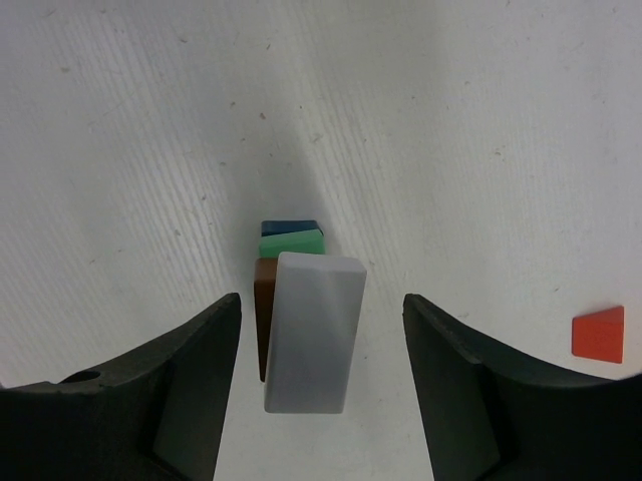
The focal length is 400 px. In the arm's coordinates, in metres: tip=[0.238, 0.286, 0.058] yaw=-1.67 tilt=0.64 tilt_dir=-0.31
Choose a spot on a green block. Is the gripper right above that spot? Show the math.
Green block: at (306, 241)
Going straight down, the gripper lands at: (325, 294)
Error right in the picture ≈ -0.003 m
Error up in the picture ≈ 0.013 m
Picture right, in the arm's axes = (cos(yaw), sin(yaw)) = (cos(-1.67), sin(-1.67)) = (-0.099, -0.995)
Picture up, in the arm's axes = (-sin(yaw), cos(yaw)) = (0.995, -0.099)
Move = error right × picture right + error up × picture up = -0.003 × (-0.099, -0.995) + 0.013 × (0.995, -0.099) = (0.013, 0.002) m
New position = tip + move = (0.238, 0.286) + (0.013, 0.002) = (0.251, 0.288) m
Length of the move = √(0.013² + 0.002²) = 0.013 m
Lined up (within 0.02 m)? 0.013 < 0.02, so yes
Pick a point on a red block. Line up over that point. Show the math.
Red block: at (598, 331)
Going straight down, the gripper lands at: (325, 294)
Error right in the picture ≈ 0.192 m
Error up in the picture ≈ -0.063 m
Picture right, in the arm's axes = (cos(yaw), sin(yaw)) = (cos(-1.67), sin(-1.67)) = (-0.099, -0.995)
Picture up, in the arm's axes = (-sin(yaw), cos(yaw)) = (0.995, -0.099)
Move = error right × picture right + error up × picture up = 0.192 × (-0.099, -0.995) + (-0.063) × (0.995, -0.099) = (-0.082, -0.185) m
New position = tip + move = (0.238, 0.286) + (-0.082, -0.185) = (0.156, 0.101) m
Length of the move = √((-0.082)² + (-0.185)²) = 0.202 m
Lined up before the move (within 0.02 m)? 0.202 ≥ 0.02, so no
